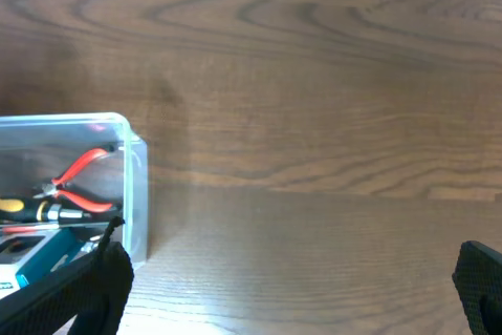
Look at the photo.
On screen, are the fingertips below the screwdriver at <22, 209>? yes
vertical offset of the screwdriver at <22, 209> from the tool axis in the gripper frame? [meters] 0.164 meters down
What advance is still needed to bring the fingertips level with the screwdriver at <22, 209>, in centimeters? ~25.6 centimeters
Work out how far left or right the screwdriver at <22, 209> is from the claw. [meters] 0.319 meters left
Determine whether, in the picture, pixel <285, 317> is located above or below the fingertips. below
